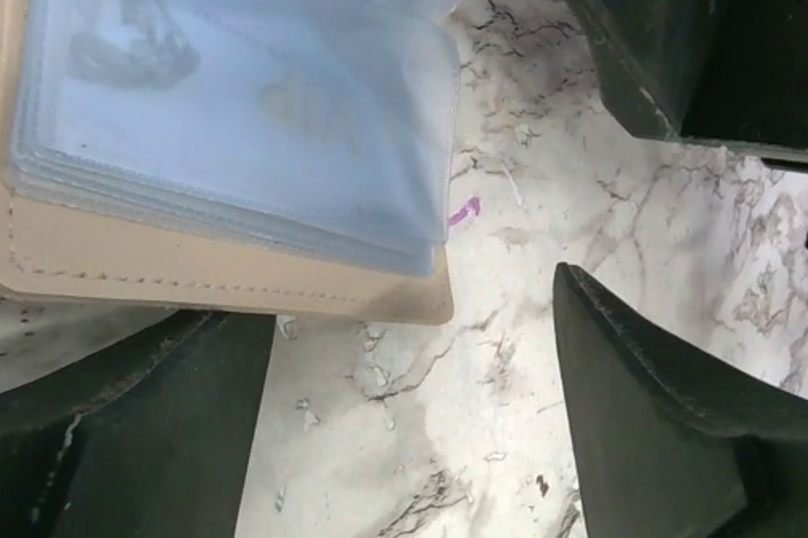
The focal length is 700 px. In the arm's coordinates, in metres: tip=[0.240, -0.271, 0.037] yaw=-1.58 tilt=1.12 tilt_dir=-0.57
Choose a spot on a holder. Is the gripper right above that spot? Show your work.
Holder: at (208, 272)
Spot straight below the gripper: (371, 274)
Offset right in the picture ~ -0.044 m
Offset up in the picture ~ 0.005 m
Picture right, in the arm's axes = (cos(yaw), sin(yaw)) = (cos(-1.58), sin(-1.58)) = (-0.009, -1.000)
Picture up, in the arm's axes = (-sin(yaw), cos(yaw)) = (1.000, -0.009)
Move = offset right * picture right + offset up * picture up = -0.044 * (-0.009, -1.000) + 0.005 * (1.000, -0.009) = (0.005, 0.044) m
New position = tip + move = (0.240, -0.271) + (0.005, 0.044) = (0.245, -0.227) m
Distance to move = sqrt(0.005**2 + 0.044**2) = 0.044 m
Lined up (within 0.02 m)? 0.044 >= 0.02, so no
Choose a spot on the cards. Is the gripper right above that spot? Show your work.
Cards: at (240, 103)
Spot straight below the gripper: (371, 274)
Offset right in the picture ~ -0.033 m
Offset up in the picture ~ 0.036 m
Picture right, in the arm's axes = (cos(yaw), sin(yaw)) = (cos(-1.58), sin(-1.58)) = (-0.009, -1.000)
Picture up, in the arm's axes = (-sin(yaw), cos(yaw)) = (1.000, -0.009)
Move = offset right * picture right + offset up * picture up = -0.033 * (-0.009, -1.000) + 0.036 * (1.000, -0.009) = (0.036, 0.033) m
New position = tip + move = (0.240, -0.271) + (0.036, 0.033) = (0.276, -0.238) m
Distance to move = sqrt(0.036**2 + 0.033**2) = 0.049 m
Lined up (within 0.02 m)? 0.049 >= 0.02, so no
